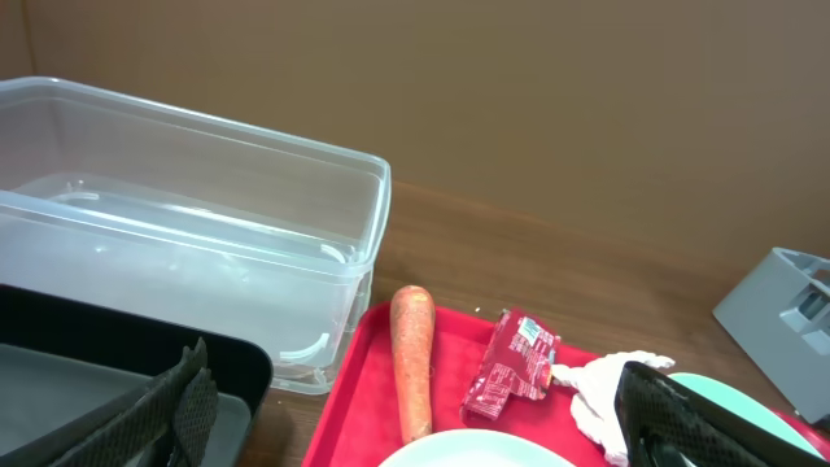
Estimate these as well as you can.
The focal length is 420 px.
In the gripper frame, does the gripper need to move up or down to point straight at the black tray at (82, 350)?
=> In the tool frame, the vertical direction toward the black tray at (82, 350) is down.
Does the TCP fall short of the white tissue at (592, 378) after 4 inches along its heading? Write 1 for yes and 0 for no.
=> 1
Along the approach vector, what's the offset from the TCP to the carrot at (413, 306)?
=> Around 19.6 centimetres to go.
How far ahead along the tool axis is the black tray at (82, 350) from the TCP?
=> Around 12.6 centimetres forward.
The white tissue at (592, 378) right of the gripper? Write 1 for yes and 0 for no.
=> 1
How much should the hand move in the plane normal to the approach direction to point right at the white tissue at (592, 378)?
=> It's 13.4 centimetres right and 16.5 centimetres down in the gripper's frame.
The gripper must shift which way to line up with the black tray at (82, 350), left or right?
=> That's left.
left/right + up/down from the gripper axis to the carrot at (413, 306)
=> Aligning the claw with the carrot at (413, 306) in gripper coordinates takes 0.2 centimetres left and 12.0 centimetres down.
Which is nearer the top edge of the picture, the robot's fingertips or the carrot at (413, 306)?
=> The carrot at (413, 306) is nearer the top of the picture than the robot's fingertips.
